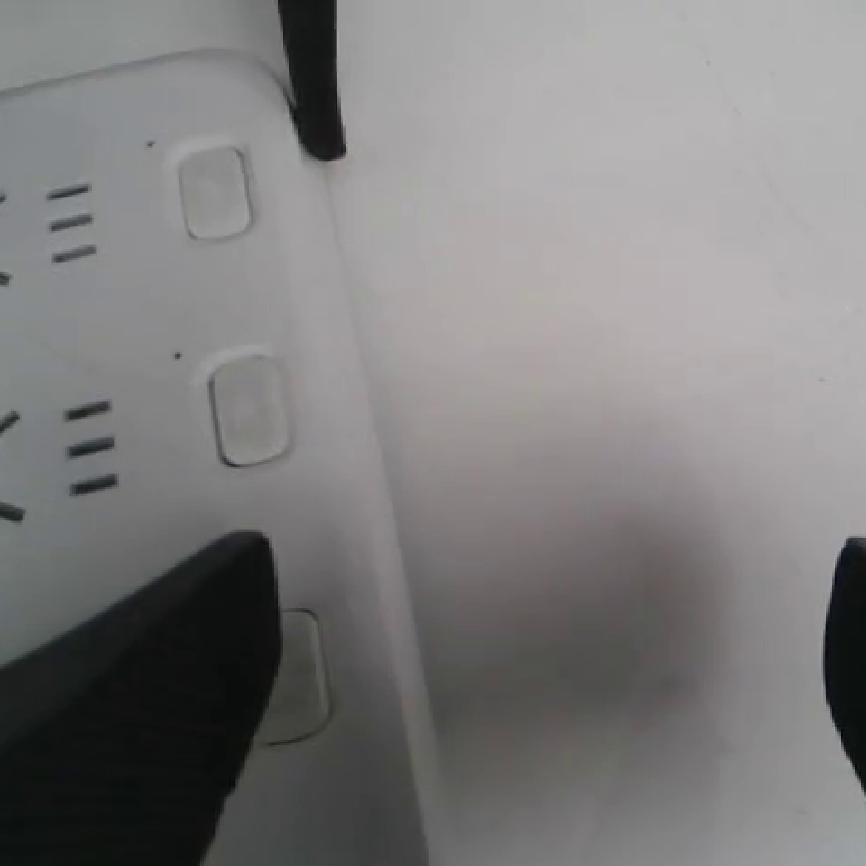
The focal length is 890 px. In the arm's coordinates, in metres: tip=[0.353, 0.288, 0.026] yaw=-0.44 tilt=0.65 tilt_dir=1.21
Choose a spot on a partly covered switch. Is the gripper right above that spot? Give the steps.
Partly covered switch: at (304, 677)
Where the gripper would land: (558, 649)
Gap right in the image ~ -0.038 m
Gap up in the image ~ -0.004 m
Image right, in the arm's axes = (cos(yaw), sin(yaw)) = (cos(-0.44), sin(-0.44)) = (0.905, -0.426)
Image up, in the arm's axes = (-sin(yaw), cos(yaw)) = (0.426, 0.905)
Move = gap right * image right + gap up * image up = -0.038 * (0.905, -0.426) + (-0.004) * (0.426, 0.905) = (-0.036, 0.013) m
New position = tip + move = (0.353, 0.288) + (-0.036, 0.013) = (0.317, 0.301) m
Distance to move = sqrt((-0.036)**2 + 0.013**2) = 0.038 m
Lined up (within 0.02 m)? 0.038 >= 0.02, so no
